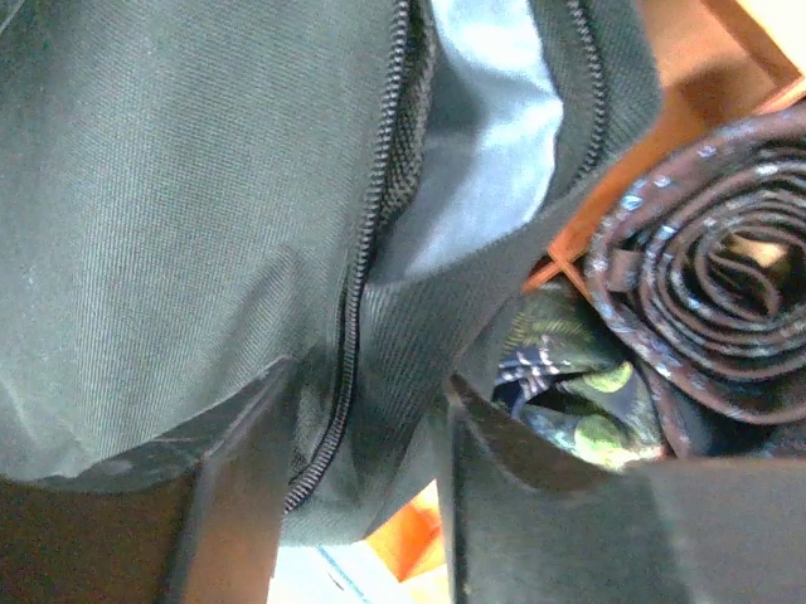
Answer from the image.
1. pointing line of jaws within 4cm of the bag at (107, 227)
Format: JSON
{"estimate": false}
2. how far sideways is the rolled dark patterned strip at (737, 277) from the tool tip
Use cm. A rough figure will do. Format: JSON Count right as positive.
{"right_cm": 12}
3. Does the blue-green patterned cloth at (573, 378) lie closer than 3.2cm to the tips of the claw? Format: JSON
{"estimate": false}
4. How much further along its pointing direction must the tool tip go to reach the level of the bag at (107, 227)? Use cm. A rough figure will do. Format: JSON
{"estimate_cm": 4}
